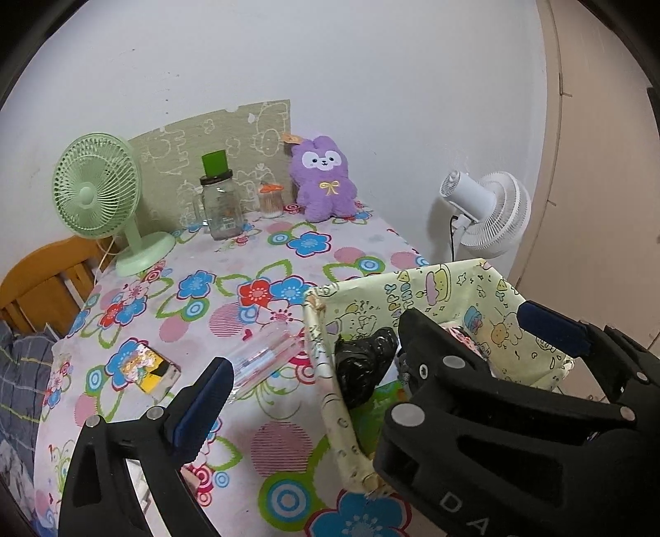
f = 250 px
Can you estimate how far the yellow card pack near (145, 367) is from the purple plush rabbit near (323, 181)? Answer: ~474 millimeters
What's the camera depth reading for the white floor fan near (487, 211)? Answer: It's about 603 millimeters away.
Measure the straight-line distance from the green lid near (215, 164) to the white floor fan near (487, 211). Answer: ~696 millimeters
